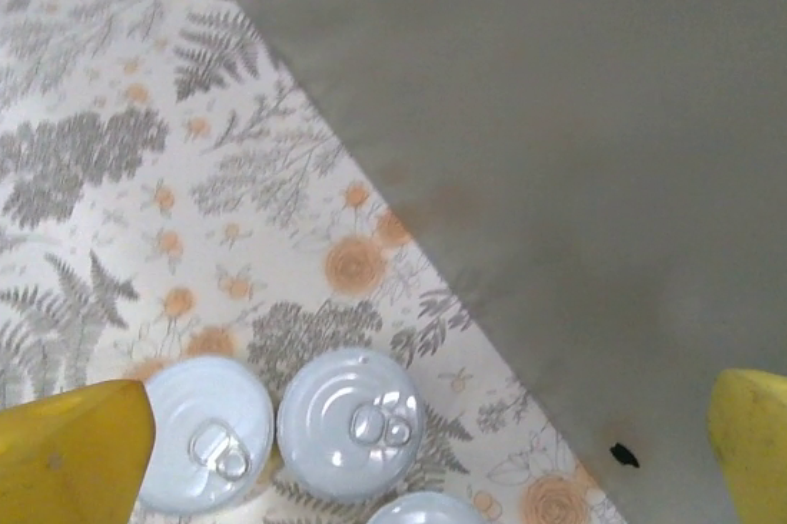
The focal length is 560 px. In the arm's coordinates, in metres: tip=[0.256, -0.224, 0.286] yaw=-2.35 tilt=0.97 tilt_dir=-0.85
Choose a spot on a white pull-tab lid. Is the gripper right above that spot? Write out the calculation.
White pull-tab lid: pixel (424, 516)
Going straight down, the gripper lands at: (387, 476)
Offset right in the image ≈ 0.018 m
Offset up in the image ≈ -0.017 m
Image right, in the arm's axes = (cos(yaw), sin(yaw)) = (cos(-2.35), sin(-2.35)) = (-0.703, -0.711)
Image up, in the arm's axes = (-sin(yaw), cos(yaw)) = (0.711, -0.703)
Move = offset right × image right + offset up × image up = 0.018 × (-0.703, -0.711) + (-0.017) × (0.711, -0.703) = (-0.025, -0.001) m
Goal = tip + move = (0.256, -0.224) + (-0.025, -0.001) = (0.231, -0.225) m
Distance to move = √((-0.025)² + (-0.001)²) = 0.025 m
Lined up (within 0.02 m)? 0.025 ≥ 0.02, so no
